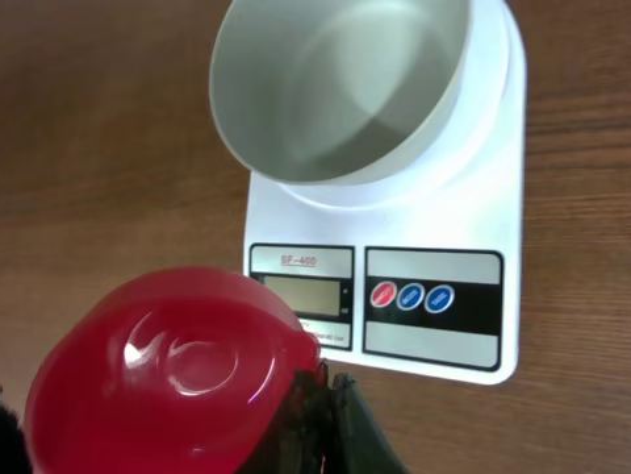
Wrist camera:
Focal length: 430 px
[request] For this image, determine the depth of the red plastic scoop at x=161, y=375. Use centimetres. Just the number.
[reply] 10.8
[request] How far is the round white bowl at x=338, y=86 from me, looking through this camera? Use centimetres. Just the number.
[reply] 22.1
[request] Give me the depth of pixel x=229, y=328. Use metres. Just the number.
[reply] 0.107
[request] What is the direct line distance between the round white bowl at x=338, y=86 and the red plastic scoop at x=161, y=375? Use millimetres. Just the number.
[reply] 168
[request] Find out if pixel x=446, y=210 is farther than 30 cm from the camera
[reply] no
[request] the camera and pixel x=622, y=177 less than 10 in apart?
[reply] yes
